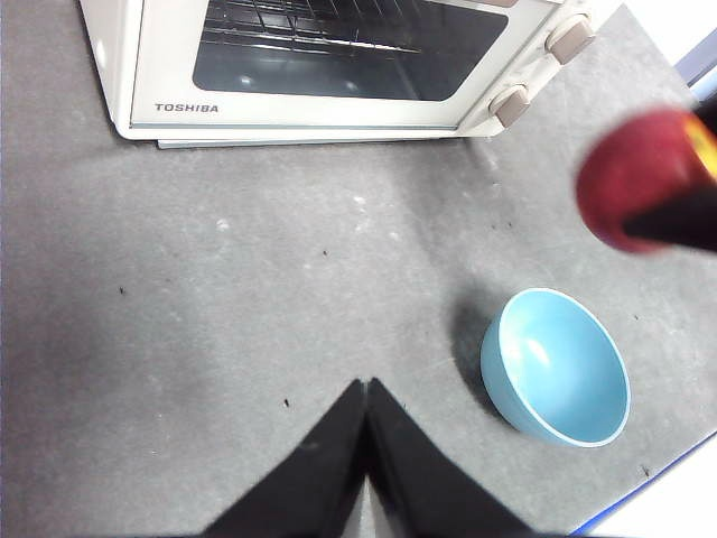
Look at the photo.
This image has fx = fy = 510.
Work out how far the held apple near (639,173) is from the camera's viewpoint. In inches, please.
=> 9.0 inches
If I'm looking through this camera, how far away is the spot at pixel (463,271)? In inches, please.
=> 18.0 inches
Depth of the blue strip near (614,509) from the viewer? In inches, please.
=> 15.9 inches
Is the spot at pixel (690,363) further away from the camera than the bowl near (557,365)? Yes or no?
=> Yes
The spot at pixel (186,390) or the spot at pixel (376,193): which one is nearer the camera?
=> The spot at pixel (186,390)
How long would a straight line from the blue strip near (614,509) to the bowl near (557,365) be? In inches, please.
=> 4.6 inches
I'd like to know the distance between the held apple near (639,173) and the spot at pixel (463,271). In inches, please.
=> 9.3 inches
